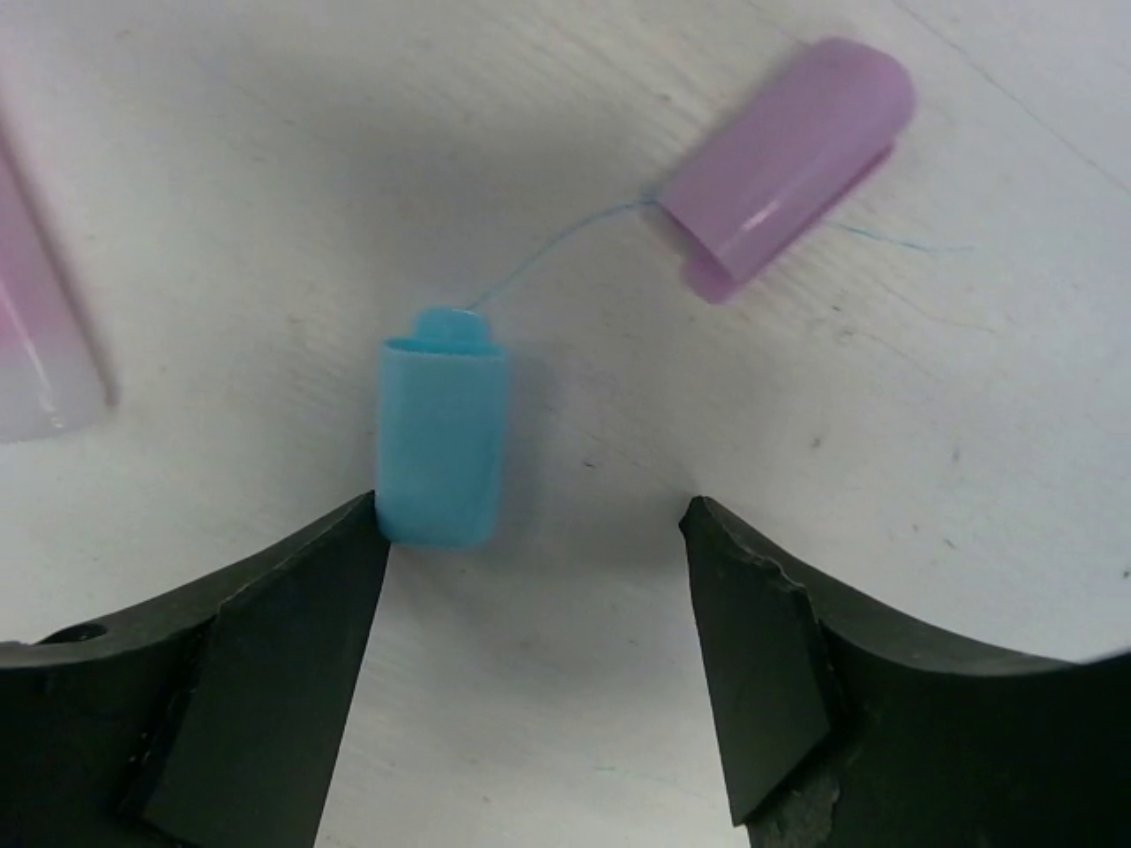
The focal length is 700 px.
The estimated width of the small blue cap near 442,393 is 2.4 centimeters.
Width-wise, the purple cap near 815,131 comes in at 2.2 centimeters.
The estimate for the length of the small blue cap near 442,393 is 4.6 centimeters.
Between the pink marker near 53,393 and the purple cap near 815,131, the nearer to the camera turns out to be the purple cap.
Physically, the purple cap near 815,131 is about 4.0 centimeters in length.
